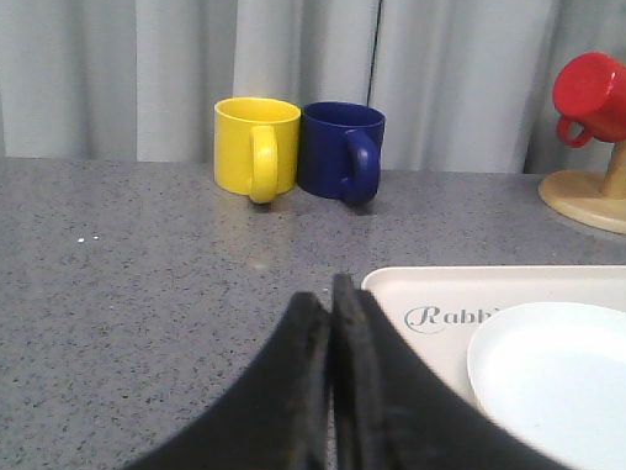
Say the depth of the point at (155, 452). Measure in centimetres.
That's 6.6cm.
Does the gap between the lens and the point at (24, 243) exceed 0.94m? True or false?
False.
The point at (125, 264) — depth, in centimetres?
About 48.2cm from the camera.
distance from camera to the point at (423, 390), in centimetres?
It's roughly 7.9cm from the lens.
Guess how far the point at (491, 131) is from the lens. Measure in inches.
27.7in from the camera.
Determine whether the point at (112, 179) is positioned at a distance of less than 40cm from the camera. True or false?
False.
